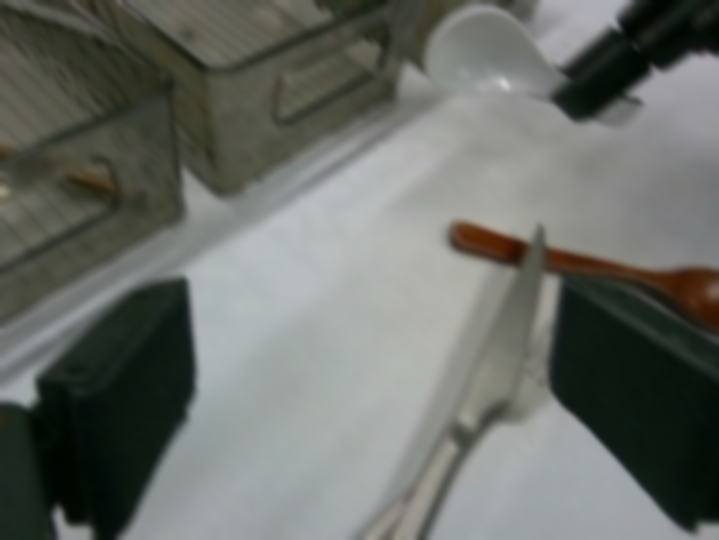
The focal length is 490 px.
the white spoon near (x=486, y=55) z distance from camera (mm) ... 253
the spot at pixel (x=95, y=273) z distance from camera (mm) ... 216
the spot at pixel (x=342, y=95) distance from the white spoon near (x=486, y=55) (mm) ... 77
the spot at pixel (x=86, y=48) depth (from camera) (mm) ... 225
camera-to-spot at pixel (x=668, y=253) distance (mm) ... 291
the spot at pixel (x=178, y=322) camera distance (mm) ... 87
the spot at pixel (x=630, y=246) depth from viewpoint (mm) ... 289
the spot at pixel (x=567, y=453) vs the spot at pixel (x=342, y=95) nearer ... spot at pixel (x=567, y=453)
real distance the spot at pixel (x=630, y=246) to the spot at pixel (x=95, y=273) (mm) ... 286
